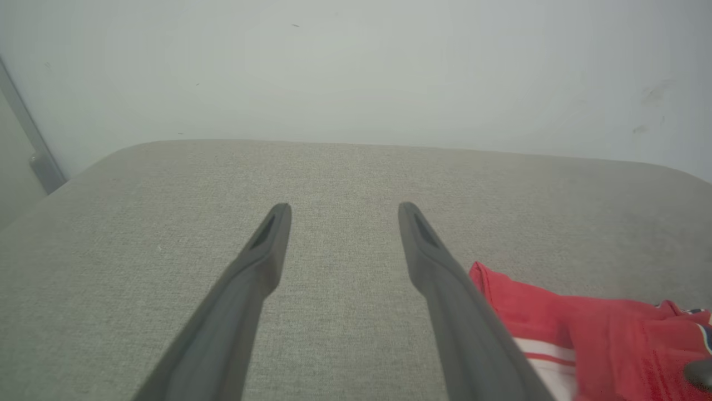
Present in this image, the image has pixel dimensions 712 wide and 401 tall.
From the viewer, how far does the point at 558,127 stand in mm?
658

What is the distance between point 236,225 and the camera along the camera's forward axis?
0.277m

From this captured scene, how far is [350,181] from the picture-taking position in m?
0.356

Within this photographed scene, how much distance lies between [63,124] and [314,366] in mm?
836

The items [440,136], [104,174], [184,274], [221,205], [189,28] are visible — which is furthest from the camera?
[440,136]

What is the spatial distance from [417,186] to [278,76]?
0.399m

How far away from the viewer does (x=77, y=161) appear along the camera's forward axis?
0.669 metres

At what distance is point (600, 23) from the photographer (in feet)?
1.768

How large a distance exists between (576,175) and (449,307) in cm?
48.2

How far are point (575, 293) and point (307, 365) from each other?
23.4cm

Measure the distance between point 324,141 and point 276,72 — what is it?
17.9cm

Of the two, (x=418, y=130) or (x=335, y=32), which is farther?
(x=418, y=130)

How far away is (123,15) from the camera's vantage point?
19.63 inches

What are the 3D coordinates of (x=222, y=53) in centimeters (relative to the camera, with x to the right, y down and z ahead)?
(-26.6, -27.3, 54.5)

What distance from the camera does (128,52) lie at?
0.535m

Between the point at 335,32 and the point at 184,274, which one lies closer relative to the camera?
the point at 184,274

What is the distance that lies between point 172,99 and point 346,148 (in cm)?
42.9

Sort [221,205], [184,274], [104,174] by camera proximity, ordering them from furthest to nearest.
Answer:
[104,174]
[221,205]
[184,274]

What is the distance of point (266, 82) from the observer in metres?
0.578

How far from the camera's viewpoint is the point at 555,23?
0.537 meters

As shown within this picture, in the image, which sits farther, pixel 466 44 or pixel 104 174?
pixel 466 44

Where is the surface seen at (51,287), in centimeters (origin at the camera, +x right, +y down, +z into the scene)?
(-25.0, 8.1, 21.0)

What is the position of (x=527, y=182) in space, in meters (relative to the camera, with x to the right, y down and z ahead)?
(0.246, -0.010, 0.387)
